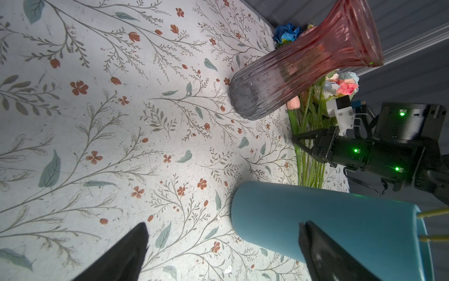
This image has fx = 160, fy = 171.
left-right and up-down from the gripper's centerline to the vase located at [343, 43]: Right by 14 cm and up by 10 cm
the vase located at [343, 43] z distance from camera: 18 cm
